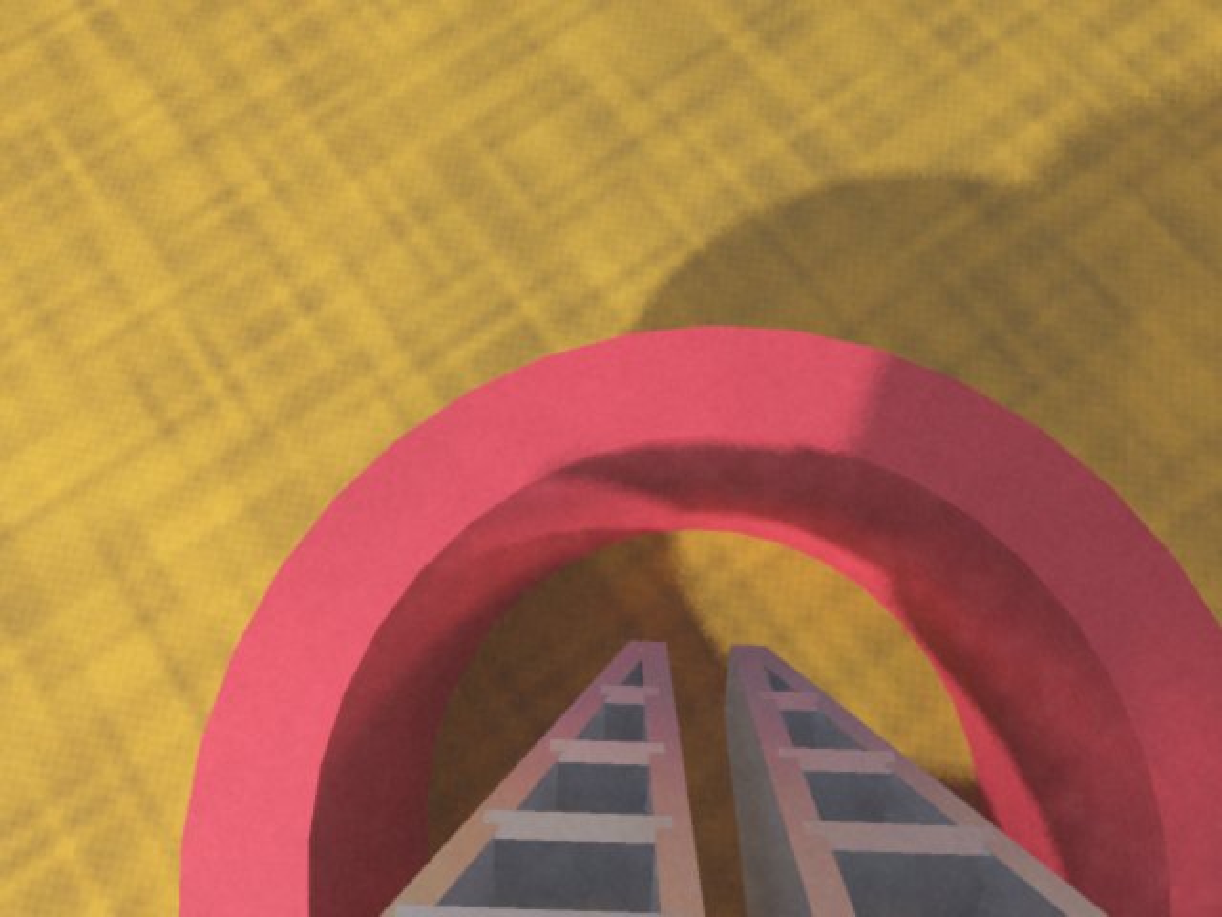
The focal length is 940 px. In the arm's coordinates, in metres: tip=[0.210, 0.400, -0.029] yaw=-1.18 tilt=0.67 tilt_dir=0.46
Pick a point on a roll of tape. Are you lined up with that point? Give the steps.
Roll of tape: at (758, 453)
Spot straight below the gripper: (680, 691)
Error right in the image ≈ 0.006 m
Error up in the image ≈ 0.023 m
Image right, in the arm's axes = (cos(yaw), sin(yaw)) = (cos(-1.18), sin(-1.18)) = (0.381, -0.925)
Image up, in the arm's axes = (-sin(yaw), cos(yaw)) = (0.925, 0.381)
Move = error right × image right + error up × image up = 0.006 × (0.381, -0.925) + 0.023 × (0.925, 0.381) = (0.024, 0.003) m
Goal = tip + move = (0.210, 0.400) + (0.024, 0.003) = (0.234, 0.403) m
Distance to move = √(0.024² + 0.003²) = 0.024 m
Lined up (within 0.02 m)? 0.024 ≥ 0.02, so no
